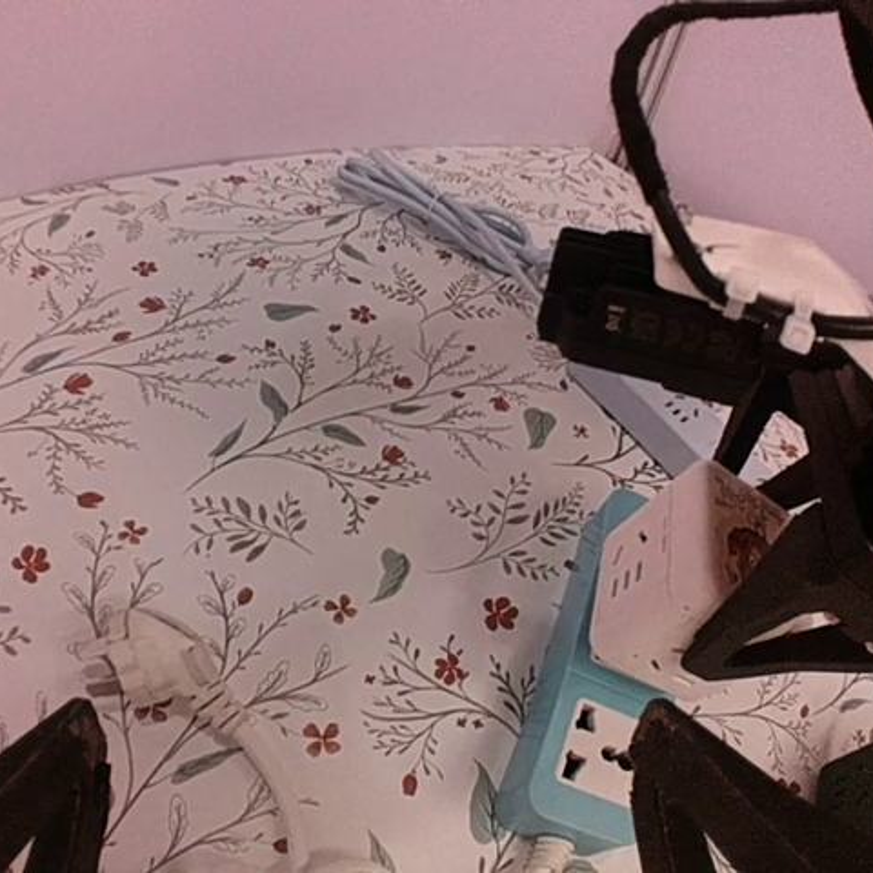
Tell me which way, left or right, the TCP should go for the white plug @ column 128, row 664.
Answer:
left
